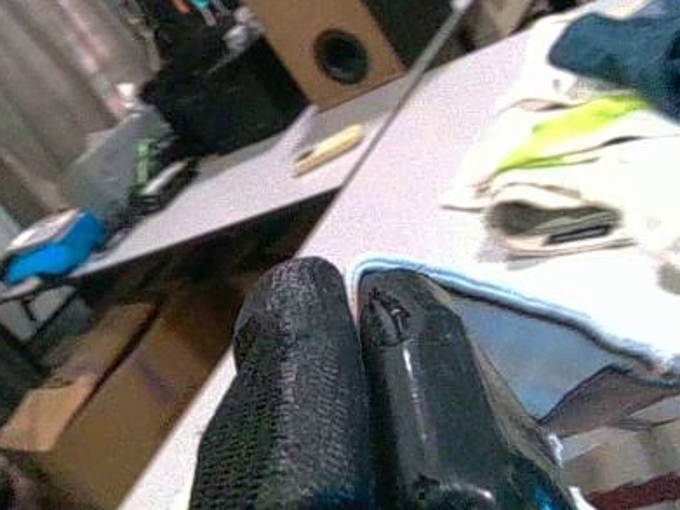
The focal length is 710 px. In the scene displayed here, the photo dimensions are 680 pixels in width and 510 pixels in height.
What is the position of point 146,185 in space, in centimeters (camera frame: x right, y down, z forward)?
(-44.7, -16.1, 158.2)

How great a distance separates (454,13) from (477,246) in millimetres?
828

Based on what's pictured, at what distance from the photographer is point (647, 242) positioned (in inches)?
19.28

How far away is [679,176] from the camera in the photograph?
49.1 centimetres

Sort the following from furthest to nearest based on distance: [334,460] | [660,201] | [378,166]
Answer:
1. [378,166]
2. [660,201]
3. [334,460]

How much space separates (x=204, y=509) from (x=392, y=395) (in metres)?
0.02

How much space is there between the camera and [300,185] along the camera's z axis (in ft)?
3.61

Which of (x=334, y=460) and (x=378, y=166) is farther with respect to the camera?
(x=378, y=166)

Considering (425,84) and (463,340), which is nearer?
(463,340)

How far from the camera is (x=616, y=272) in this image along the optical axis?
53.4 centimetres

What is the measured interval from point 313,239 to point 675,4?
18.90 inches

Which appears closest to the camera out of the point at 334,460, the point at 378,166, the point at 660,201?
the point at 334,460

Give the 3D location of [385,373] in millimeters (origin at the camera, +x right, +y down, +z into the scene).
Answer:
(4, 12, 70)

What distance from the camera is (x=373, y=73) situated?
126.5 centimetres

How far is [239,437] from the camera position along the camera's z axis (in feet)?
0.21

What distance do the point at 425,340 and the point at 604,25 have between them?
662mm

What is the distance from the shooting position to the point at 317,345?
7.1 centimetres

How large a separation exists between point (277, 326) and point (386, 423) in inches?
0.64

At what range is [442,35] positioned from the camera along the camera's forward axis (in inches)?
50.64

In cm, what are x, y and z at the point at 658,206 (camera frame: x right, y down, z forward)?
(21.3, -3.3, 48.6)

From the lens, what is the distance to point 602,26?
0.65 meters

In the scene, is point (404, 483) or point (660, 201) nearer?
point (404, 483)
